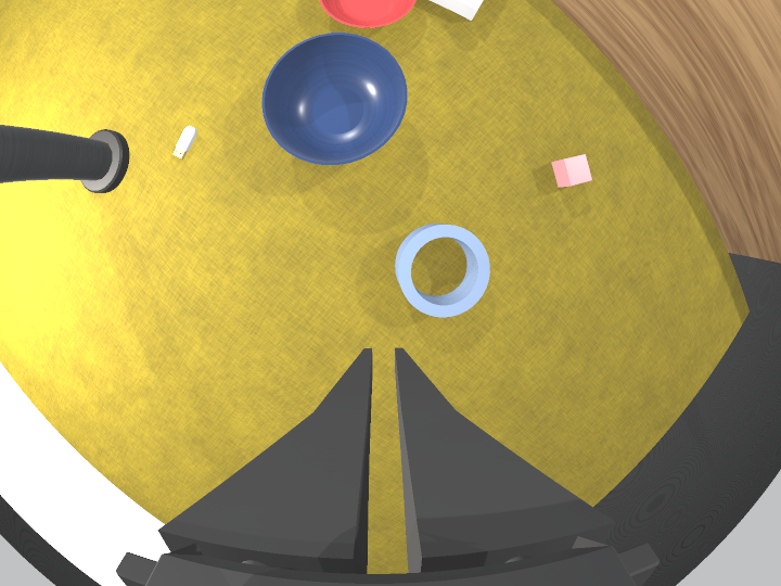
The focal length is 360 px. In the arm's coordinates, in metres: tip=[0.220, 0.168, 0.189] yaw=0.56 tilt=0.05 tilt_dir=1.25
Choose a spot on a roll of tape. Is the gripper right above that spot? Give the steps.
Roll of tape: at (466, 287)
Spot straight below the gripper: (373, 265)
Error right in the image ≈ 0.109 m
Error up in the image ≈ -0.022 m
Image right, in the arm's axes = (cos(yaw), sin(yaw)) = (cos(0.56), sin(0.56)) = (0.847, 0.531)
Image up, in the arm's axes = (-sin(yaw), cos(yaw)) = (-0.531, 0.847)
Move = error right × image right + error up × image up = 0.109 × (0.847, 0.531) + (-0.022) × (-0.531, 0.847) = (0.104, 0.039) m
Goal = tip + move = (0.220, 0.168) + (0.104, 0.039) = (0.324, 0.207) m
Length of the move = √(0.104² + 0.039²) = 0.111 m
Lined up (within 0.02 m)? 0.111 ≥ 0.02, so no
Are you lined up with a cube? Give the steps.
Cube: at (572, 170)
Spot straight below the gripper: (373, 265)
Error right in the image ≈ 0.242 m
Error up in the image ≈ 0.123 m
Image right, in the arm's axes = (cos(yaw), sin(yaw)) = (cos(0.56), sin(0.56)) = (0.847, 0.531)
Image up, in the arm's axes = (-sin(yaw), cos(yaw)) = (-0.531, 0.847)
Move = error right × image right + error up × image up = 0.242 × (0.847, 0.531) + 0.123 × (-0.531, 0.847) = (0.140, 0.233) m
Goal = tip + move = (0.220, 0.168) + (0.140, 0.233) = (0.360, 0.401) m
Length of the move = √(0.140² + 0.233²) = 0.272 m
Lined up (within 0.02 m)? 0.272 ≥ 0.02, so no
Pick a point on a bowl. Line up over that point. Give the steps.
Bowl: at (334, 99)
Spot straight below the gripper: (373, 265)
Error right in the image ≈ -0.045 m
Error up in the image ≈ 0.204 m
Image right, in the arm's axes = (cos(yaw), sin(yaw)) = (cos(0.56), sin(0.56)) = (0.847, 0.531)
Image up, in the arm's axes = (-sin(yaw), cos(yaw)) = (-0.531, 0.847)
Move = error right × image right + error up × image up = -0.045 × (0.847, 0.531) + 0.204 × (-0.531, 0.847) = (-0.146, 0.149) m
Goal = tip + move = (0.220, 0.168) + (-0.146, 0.149) = (0.074, 0.317) m
Length of the move = √((-0.146)² + 0.149²) = 0.209 m
Lined up already (within 0.02 m)? 0.209 ≥ 0.02, so no
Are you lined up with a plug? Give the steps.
Plug: at (184, 141)
Spot straight below the gripper: (373, 265)
Error right in the image ≈ -0.237 m
Error up in the image ≈ 0.168 m
Image right, in the arm's axes = (cos(yaw), sin(yaw)) = (cos(0.56), sin(0.56)) = (0.847, 0.531)
Image up, in the arm's axes = (-sin(yaw), cos(yaw)) = (-0.531, 0.847)
Move = error right × image right + error up × image up = -0.237 × (0.847, 0.531) + 0.168 × (-0.531, 0.847) = (-0.290, 0.016) m
Goal = tip + move = (0.220, 0.168) + (-0.290, 0.016) = (-0.070, 0.184) m
Length of the move = √((-0.290)² + 0.016²) = 0.290 m
Lined up (within 0.02 m)? 0.290 ≥ 0.02, so no
